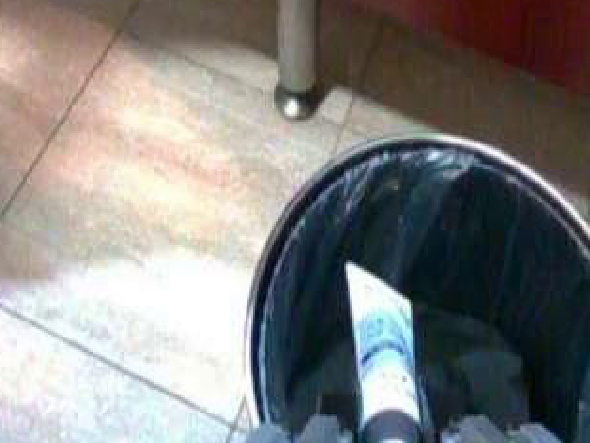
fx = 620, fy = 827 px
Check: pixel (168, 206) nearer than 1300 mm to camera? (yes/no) yes
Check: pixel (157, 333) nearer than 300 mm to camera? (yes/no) no
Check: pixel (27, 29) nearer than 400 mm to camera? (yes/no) no
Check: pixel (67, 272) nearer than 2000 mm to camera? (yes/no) yes
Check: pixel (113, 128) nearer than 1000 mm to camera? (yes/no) yes
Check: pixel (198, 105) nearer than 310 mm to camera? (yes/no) no
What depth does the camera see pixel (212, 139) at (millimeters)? The distance between the lens and pixel (212, 139) is 732 mm.
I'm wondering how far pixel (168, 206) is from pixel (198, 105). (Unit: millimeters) The distance of pixel (198, 105) from pixel (168, 206) is about 111 mm.
